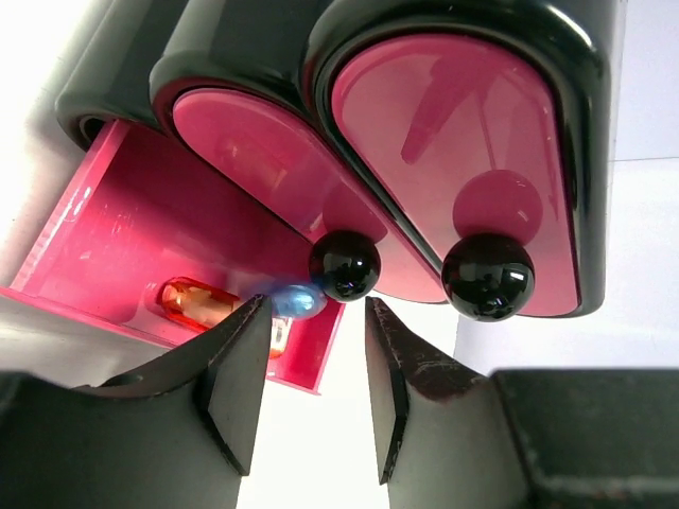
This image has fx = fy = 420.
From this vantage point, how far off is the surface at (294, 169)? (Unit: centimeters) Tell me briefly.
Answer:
The surface at (294, 169) lies at roughly 13.8 centimeters from the camera.
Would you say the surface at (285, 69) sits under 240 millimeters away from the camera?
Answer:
yes
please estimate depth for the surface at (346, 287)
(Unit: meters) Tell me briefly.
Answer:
From where the picture was taken, the surface at (346, 287) is about 0.170 meters away.
